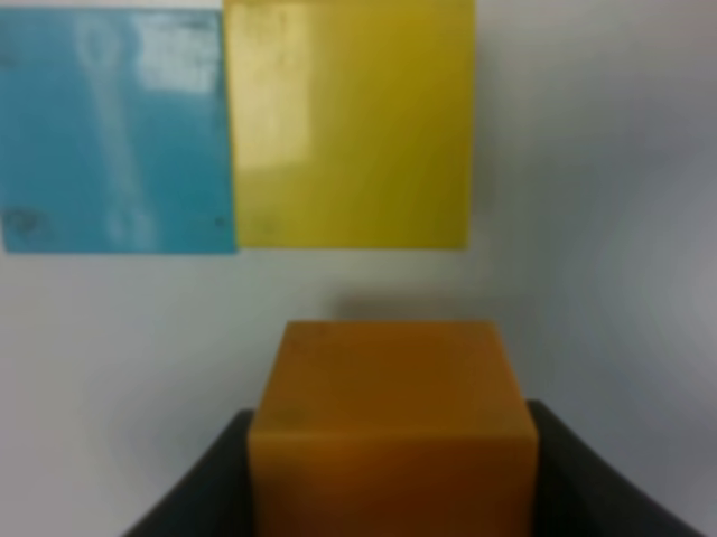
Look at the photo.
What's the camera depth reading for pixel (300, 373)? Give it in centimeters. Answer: 12.2 centimetres
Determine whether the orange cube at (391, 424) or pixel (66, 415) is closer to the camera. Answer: the orange cube at (391, 424)
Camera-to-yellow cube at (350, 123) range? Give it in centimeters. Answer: 12.1 centimetres
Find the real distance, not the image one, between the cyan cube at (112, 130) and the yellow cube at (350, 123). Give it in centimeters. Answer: 4.1 centimetres
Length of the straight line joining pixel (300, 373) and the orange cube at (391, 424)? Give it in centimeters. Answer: 2.2 centimetres
